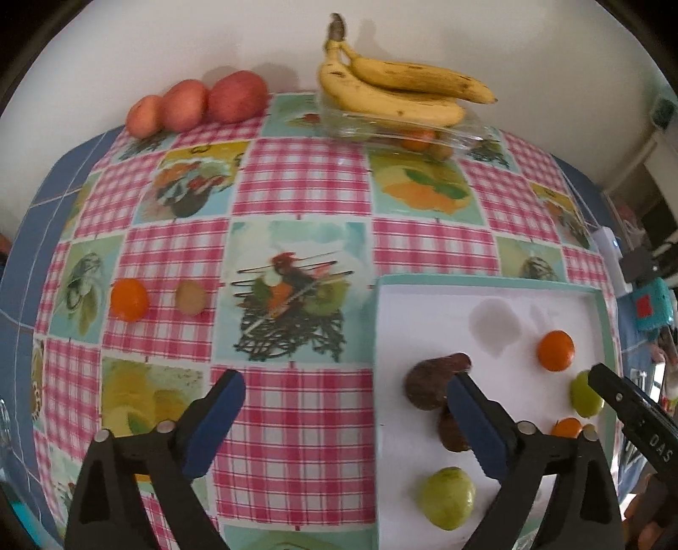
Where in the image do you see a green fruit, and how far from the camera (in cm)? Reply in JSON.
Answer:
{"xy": [447, 497], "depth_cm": 11.7}

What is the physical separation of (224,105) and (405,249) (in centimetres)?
27.2

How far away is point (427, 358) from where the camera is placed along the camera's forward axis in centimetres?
18.0

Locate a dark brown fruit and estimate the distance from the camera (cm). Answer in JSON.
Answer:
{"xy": [432, 382], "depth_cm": 14.8}

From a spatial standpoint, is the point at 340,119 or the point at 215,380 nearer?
the point at 215,380

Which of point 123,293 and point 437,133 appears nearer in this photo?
point 123,293

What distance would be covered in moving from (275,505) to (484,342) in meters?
0.20

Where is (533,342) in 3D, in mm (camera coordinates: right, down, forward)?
(177, 41, 192)

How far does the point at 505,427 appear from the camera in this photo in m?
0.07

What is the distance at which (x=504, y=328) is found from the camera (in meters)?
0.19

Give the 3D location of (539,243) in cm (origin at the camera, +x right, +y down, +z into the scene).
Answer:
(22.0, -6.1, 22.7)

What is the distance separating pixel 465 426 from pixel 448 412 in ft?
0.23

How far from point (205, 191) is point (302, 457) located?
0.799 feet

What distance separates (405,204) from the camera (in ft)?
0.72

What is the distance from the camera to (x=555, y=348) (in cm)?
16.6

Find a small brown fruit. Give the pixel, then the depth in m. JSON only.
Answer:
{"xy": [191, 298], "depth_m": 0.163}

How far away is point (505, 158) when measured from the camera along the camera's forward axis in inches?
11.36

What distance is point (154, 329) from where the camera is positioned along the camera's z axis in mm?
169

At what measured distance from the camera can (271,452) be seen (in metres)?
0.15
